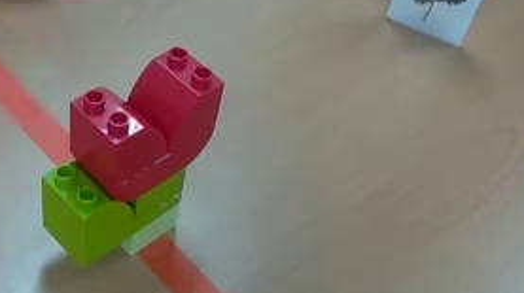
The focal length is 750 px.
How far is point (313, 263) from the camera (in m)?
0.39
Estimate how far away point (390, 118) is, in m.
0.47
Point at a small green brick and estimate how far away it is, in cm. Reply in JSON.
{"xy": [87, 222], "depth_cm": 32.6}
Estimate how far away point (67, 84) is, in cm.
45.9
